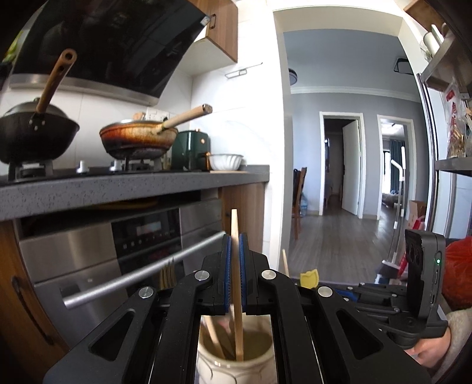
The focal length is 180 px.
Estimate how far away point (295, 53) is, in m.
2.34
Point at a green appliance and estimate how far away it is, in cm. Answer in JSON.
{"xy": [191, 147], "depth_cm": 99.5}
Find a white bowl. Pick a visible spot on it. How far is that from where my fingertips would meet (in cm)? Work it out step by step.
Where the fingertips would meet: pixel (235, 242), depth ≈ 13.1 cm
White bowl: pixel (223, 162), depth ≈ 91.6 cm
Forward = object depth - fingertip depth = 91.6 - 13.1 = 78.5 cm
Right of the fingertips ≈ -6.3 cm
Down from the fingertips ≈ -20.5 cm
Distance = sqrt(forward^2 + right^2 + down^2) = sqrt(78.5^2 + (-6.3)^2 + (-20.5)^2) = 81.4 cm
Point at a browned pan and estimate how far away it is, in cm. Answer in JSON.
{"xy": [126, 139], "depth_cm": 48.6}
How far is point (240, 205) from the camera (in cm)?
75.1
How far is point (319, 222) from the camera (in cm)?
276.2
